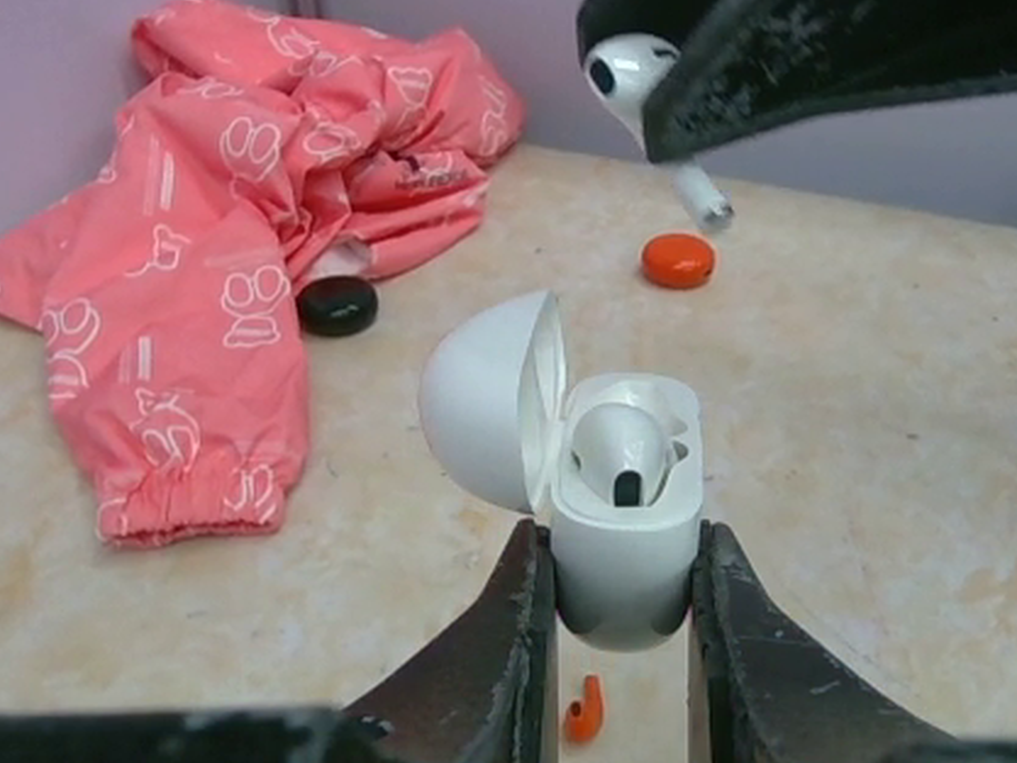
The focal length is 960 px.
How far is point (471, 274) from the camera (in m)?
0.639
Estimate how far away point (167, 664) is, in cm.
38.9
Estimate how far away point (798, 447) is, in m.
0.505
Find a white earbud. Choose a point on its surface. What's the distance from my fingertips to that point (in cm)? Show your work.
Where the fingertips would meet: pixel (633, 548), depth ≈ 14.9 cm
White earbud: pixel (623, 454), depth ≈ 12.5 cm
Ahead = object depth − fingertip depth = 12.5 − 14.9 = -2.4 cm
Right of the fingertips ≈ -0.1 cm
Down from the fingertips ≈ -1.5 cm
Distance = √(ahead² + right² + down²) = √((-2.4)² + (-0.1)² + (-1.5)²) = 2.8 cm
